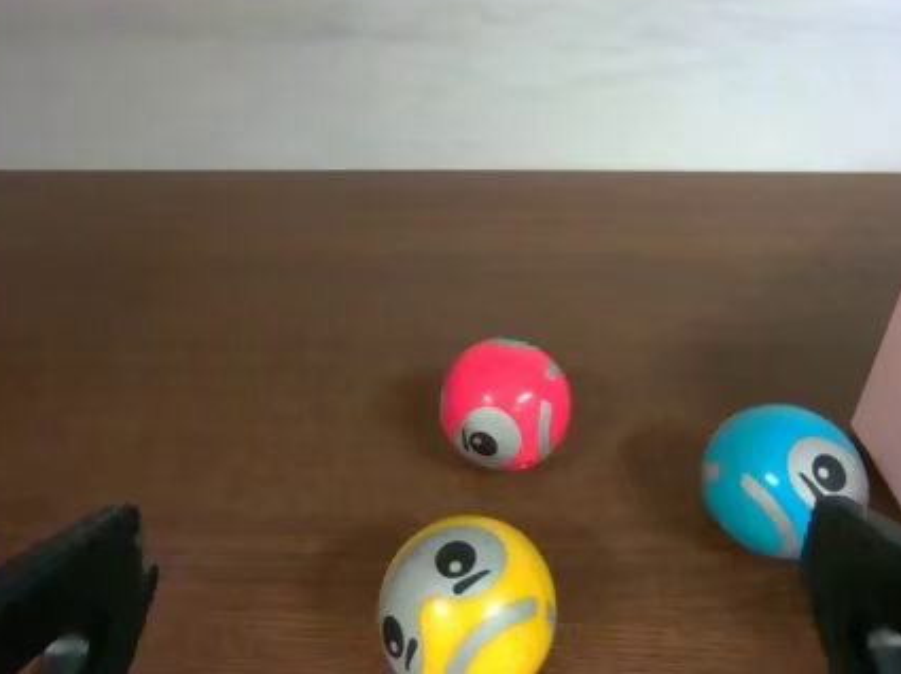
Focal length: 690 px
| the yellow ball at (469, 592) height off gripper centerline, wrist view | down: 9.6 cm |
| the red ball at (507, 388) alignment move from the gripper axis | right: 1.0 cm and down: 9.2 cm |
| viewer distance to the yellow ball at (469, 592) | 20.3 cm |
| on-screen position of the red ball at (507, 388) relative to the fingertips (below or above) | above |
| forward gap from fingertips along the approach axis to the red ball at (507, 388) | 17.3 cm |
